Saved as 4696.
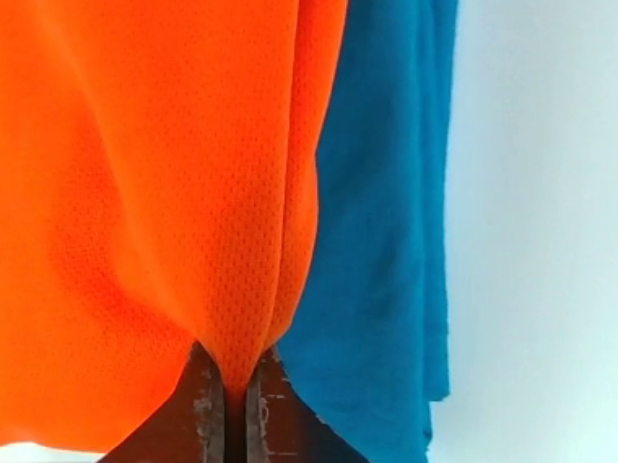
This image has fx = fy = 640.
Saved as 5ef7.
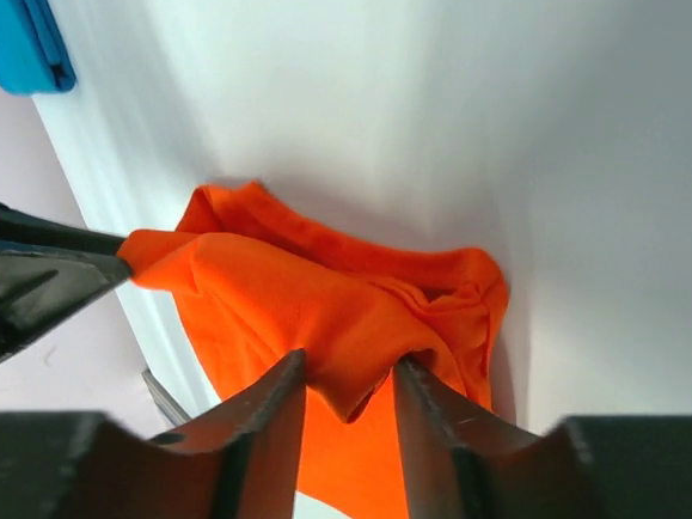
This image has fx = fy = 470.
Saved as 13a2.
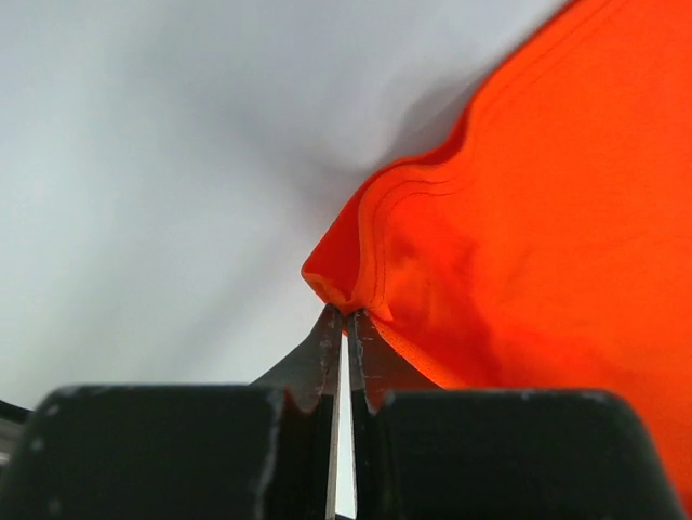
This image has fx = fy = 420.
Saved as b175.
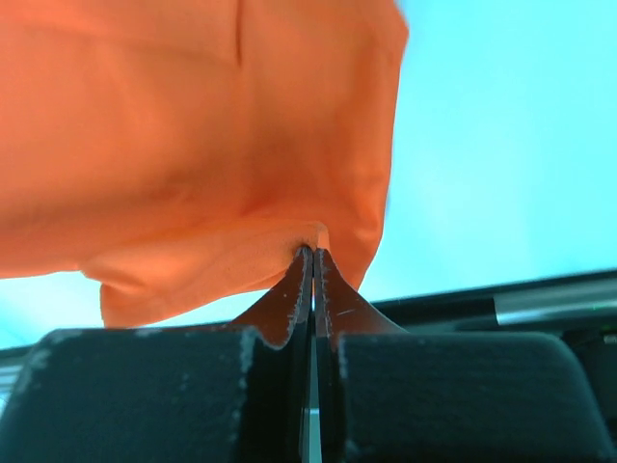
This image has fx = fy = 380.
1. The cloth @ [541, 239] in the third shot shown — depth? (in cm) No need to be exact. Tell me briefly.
About 22 centimetres from the camera.
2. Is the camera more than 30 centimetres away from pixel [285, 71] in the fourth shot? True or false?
False.
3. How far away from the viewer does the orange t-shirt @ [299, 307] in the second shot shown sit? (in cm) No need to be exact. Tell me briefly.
17 centimetres.
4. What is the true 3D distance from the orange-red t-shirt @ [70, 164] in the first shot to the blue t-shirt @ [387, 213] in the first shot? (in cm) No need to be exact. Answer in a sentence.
That's roughly 9 centimetres.
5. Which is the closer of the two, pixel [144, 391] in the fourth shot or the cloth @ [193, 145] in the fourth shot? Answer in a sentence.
It's pixel [144, 391] in the fourth shot.
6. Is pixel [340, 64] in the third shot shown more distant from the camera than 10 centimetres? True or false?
True.
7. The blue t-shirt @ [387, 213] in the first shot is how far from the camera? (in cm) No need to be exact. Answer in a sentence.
That's 18 centimetres.
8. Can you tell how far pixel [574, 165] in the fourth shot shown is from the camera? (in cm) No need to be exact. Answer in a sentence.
Its depth is about 22 centimetres.
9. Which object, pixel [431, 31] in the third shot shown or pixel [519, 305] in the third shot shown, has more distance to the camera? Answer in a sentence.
Pixel [519, 305] in the third shot shown lies farther out.
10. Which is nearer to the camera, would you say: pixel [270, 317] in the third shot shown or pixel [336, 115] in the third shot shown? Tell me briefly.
Pixel [336, 115] in the third shot shown, I think.
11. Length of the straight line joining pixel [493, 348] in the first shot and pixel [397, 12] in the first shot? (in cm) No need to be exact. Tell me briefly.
~10 centimetres
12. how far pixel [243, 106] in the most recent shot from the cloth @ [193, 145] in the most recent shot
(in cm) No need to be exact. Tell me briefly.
4 centimetres
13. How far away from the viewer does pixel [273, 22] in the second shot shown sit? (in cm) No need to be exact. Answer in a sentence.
It's 20 centimetres away.
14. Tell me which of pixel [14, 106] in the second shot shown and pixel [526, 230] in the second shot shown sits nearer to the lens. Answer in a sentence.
That would be pixel [526, 230] in the second shot shown.
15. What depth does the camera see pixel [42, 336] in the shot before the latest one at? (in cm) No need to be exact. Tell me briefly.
Roughly 20 centimetres.
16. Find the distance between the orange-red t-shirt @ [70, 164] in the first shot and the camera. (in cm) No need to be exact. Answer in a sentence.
The depth is 17 centimetres.
